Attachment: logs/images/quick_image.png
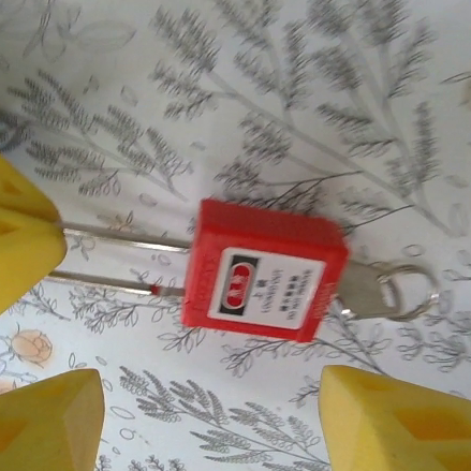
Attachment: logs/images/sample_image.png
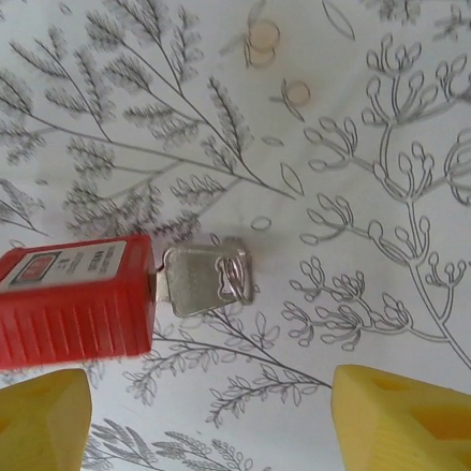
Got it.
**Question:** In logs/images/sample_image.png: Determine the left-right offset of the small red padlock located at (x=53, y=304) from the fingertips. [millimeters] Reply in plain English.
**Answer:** Probably 37 mm to the left.

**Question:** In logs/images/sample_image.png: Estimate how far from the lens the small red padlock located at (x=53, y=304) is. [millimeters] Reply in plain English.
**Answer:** I'd say 98 mm.

